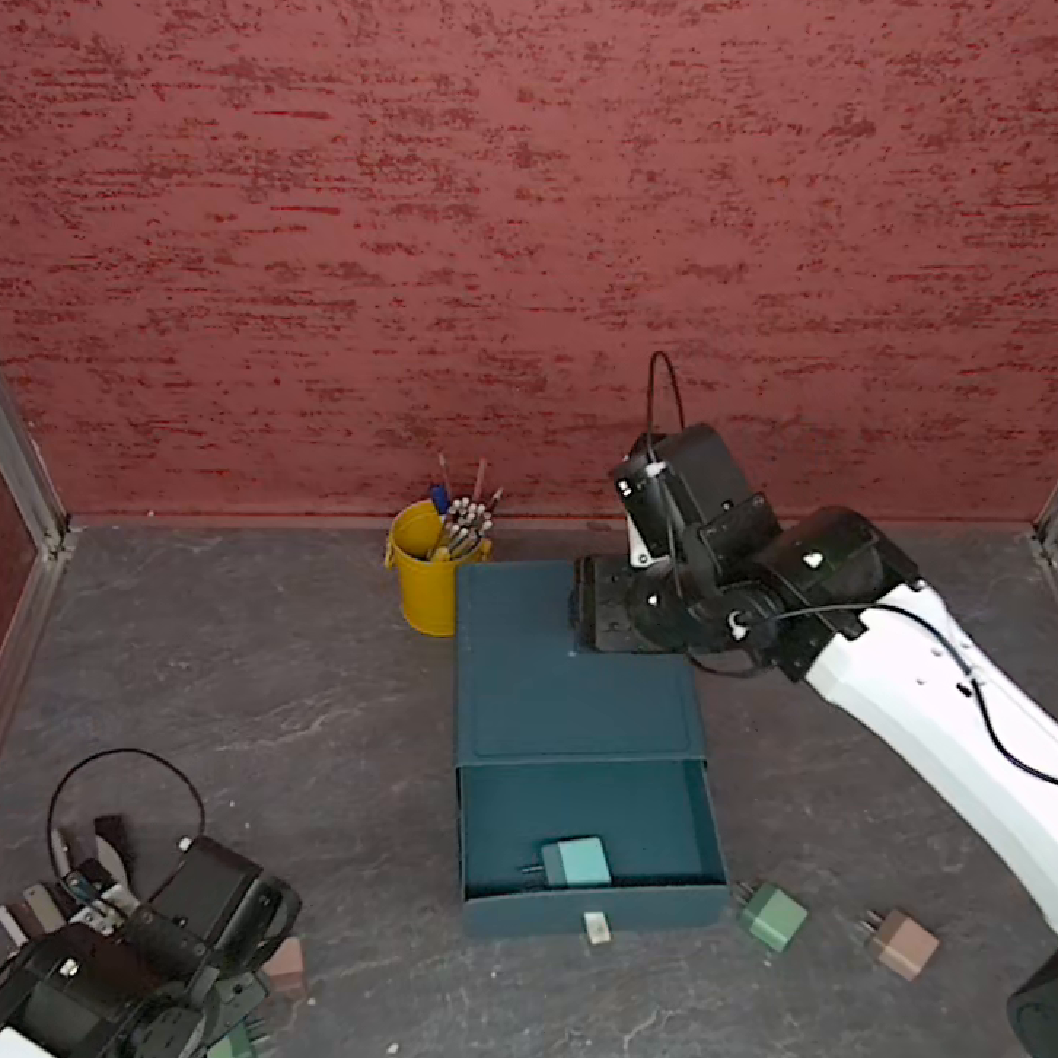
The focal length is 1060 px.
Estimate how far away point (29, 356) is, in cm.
109.5
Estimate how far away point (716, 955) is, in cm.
91.1
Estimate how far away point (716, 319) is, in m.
1.05
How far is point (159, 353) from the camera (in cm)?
109.0
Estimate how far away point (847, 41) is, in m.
0.85
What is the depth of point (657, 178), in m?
0.94
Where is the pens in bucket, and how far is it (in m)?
(469, 520), 1.004 m
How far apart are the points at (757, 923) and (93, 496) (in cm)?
88.1
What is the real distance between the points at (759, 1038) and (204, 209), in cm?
87.5
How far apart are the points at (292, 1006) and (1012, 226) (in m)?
0.95
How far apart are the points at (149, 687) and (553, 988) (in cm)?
51.6
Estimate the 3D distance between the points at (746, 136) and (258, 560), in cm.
66.8
